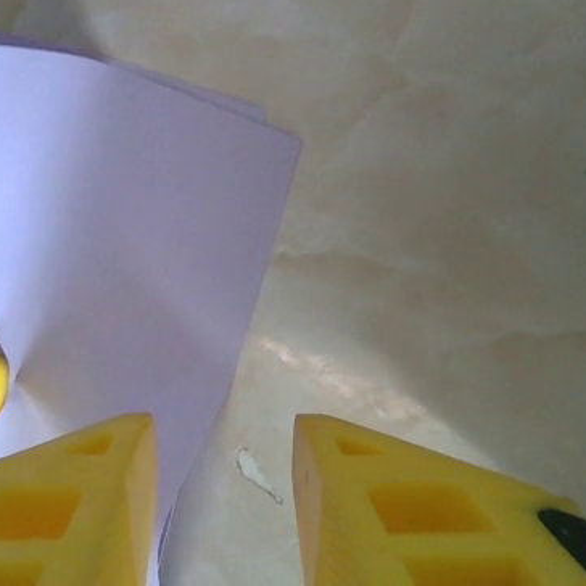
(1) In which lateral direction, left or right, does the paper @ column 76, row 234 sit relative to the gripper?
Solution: In the photo, the paper @ column 76, row 234 is found to the left of the gripper.
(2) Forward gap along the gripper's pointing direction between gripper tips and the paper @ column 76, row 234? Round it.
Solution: To be level with the paper @ column 76, row 234, the gripper must still advance 2 inches.
